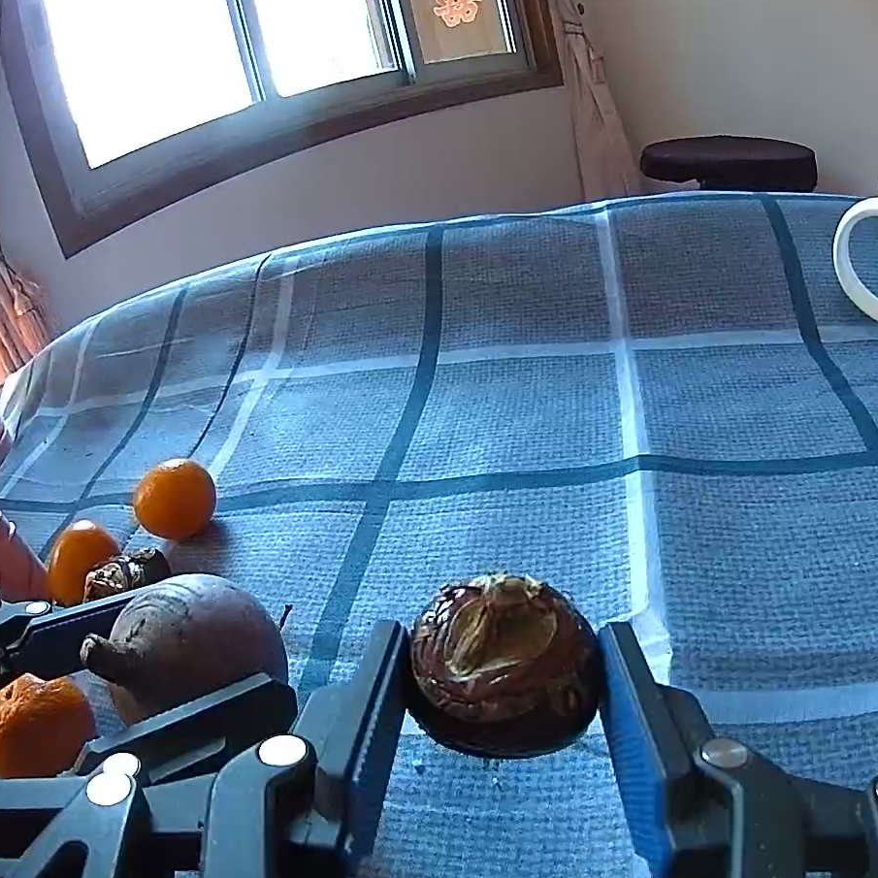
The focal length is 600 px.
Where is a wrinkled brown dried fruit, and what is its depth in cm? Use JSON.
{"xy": [502, 670], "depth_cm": 10.2}
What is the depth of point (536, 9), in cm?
167.7
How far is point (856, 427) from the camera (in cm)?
22.1
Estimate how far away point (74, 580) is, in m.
0.21
